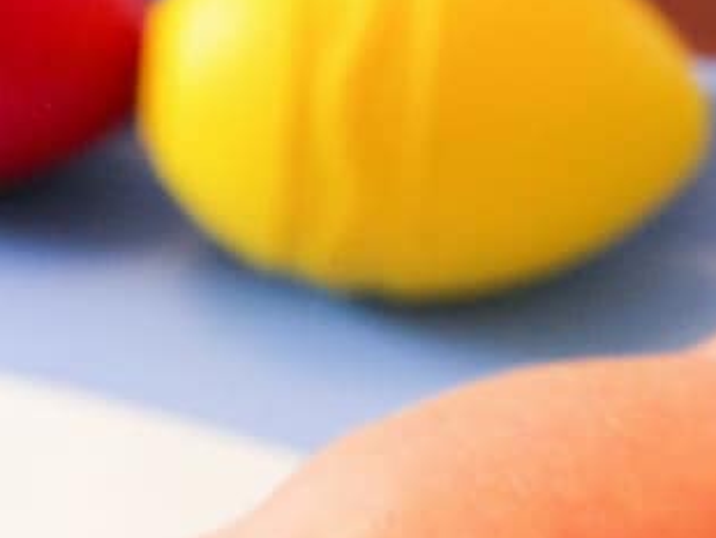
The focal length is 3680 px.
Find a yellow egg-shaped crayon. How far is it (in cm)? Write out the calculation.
Position in the image: (412, 95)
Opposite edges: (144, 68), (707, 123)
Apparent size = √((707 − 144)² + (123 − 68)²) = 566 px
True size ≈ 5.7 cm
Distance = focal length × true size / apparent size = 3680 × 5.7 / 566 = 37.1 cm
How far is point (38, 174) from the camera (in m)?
0.404
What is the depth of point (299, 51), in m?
0.366
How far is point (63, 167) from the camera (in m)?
0.409
